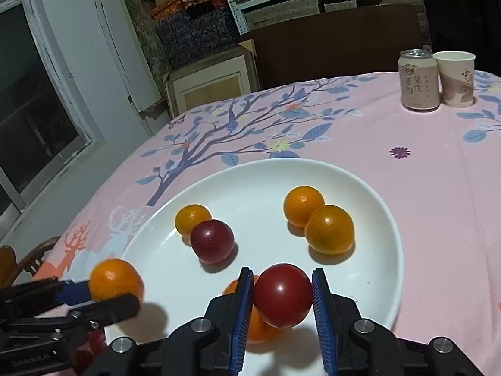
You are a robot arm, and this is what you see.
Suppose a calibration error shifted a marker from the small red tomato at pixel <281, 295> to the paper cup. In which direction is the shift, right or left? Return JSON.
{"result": "right"}
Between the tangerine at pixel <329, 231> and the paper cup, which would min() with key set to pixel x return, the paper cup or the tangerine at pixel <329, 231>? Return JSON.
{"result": "the tangerine"}
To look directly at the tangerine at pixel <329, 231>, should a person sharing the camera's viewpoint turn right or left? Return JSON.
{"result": "right"}
